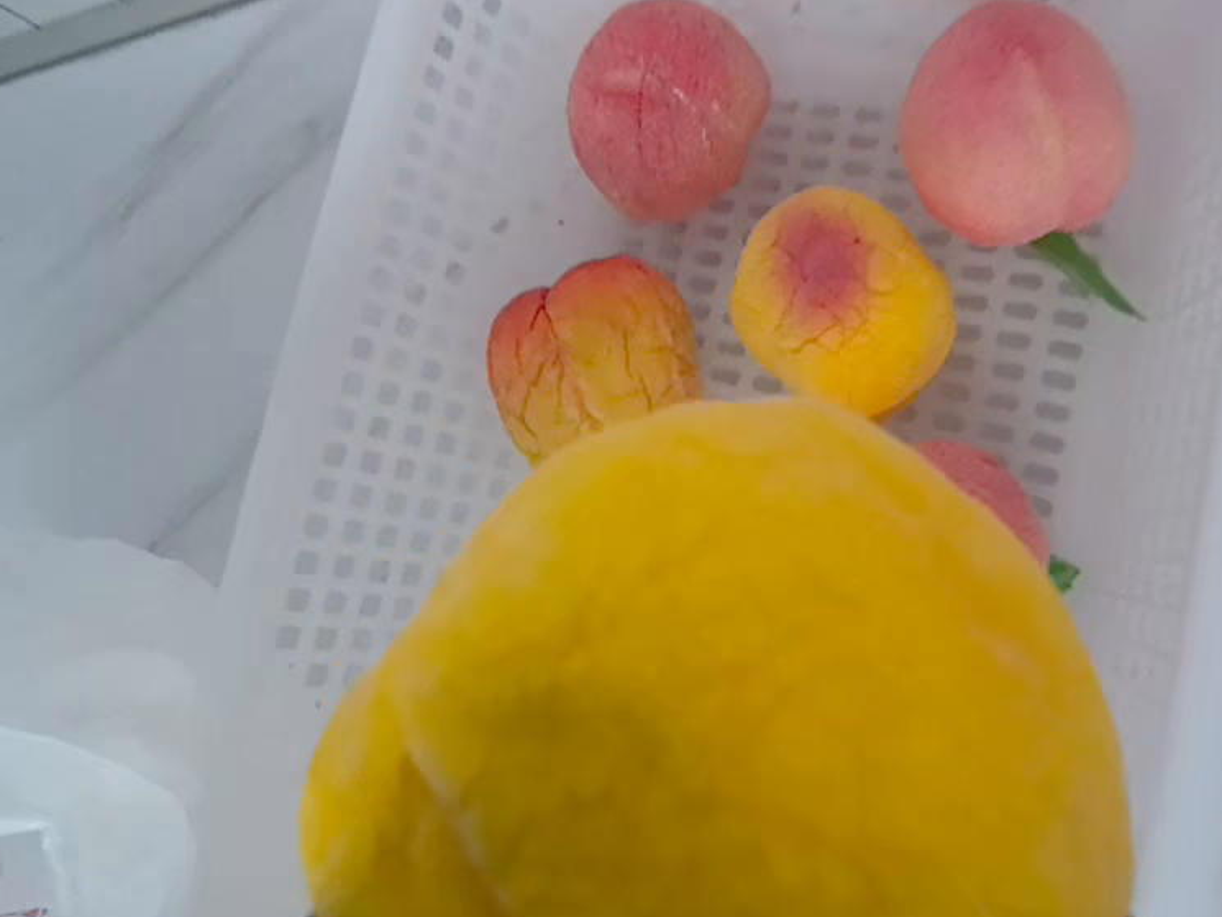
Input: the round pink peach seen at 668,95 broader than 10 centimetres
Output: no
